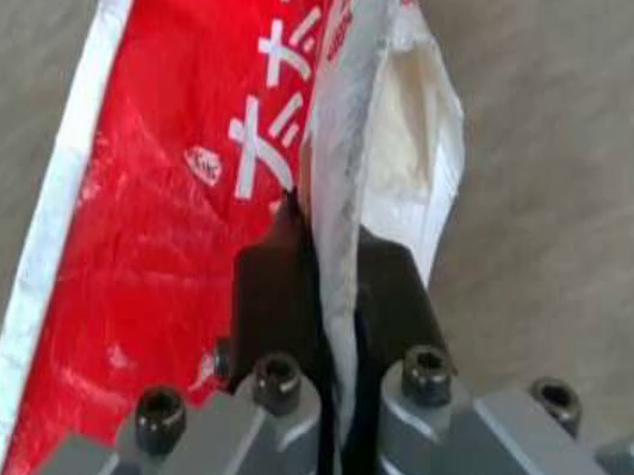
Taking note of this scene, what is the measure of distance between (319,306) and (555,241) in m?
0.08

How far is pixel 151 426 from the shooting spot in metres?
0.08

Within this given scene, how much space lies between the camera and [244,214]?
150 millimetres

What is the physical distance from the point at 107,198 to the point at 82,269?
1.5 cm

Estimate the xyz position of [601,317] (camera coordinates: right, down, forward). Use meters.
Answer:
(0.073, 0.015, 0.157)

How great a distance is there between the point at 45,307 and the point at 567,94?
15.0 cm

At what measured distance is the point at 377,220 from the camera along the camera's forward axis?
0.14 meters

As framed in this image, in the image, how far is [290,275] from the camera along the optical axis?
11.2 centimetres

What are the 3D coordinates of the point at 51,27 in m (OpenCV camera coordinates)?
(-0.085, -0.050, 0.177)

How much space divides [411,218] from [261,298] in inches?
1.82

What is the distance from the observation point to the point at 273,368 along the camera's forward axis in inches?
3.66

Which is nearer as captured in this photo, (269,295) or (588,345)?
(269,295)

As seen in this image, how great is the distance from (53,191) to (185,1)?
0.175ft

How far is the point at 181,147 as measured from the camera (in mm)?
151

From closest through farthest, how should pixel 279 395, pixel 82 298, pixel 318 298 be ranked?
pixel 279 395, pixel 318 298, pixel 82 298

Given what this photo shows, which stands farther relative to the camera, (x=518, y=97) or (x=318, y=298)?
(x=518, y=97)

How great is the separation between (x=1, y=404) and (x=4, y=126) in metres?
0.07

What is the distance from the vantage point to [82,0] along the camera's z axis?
0.592ft

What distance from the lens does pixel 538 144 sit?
170 millimetres

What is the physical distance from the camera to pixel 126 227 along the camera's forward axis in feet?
0.48

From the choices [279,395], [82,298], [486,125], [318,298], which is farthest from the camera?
[486,125]

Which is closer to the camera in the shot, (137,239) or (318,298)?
(318,298)

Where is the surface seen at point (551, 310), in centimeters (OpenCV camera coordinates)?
(6.0, 1.4, 15.7)
